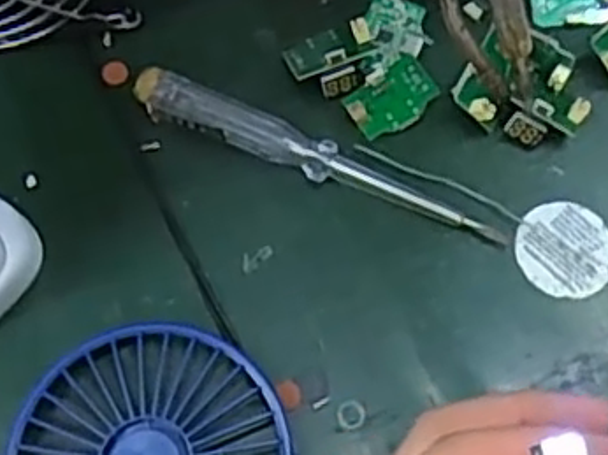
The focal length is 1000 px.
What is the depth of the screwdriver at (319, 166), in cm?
34.8
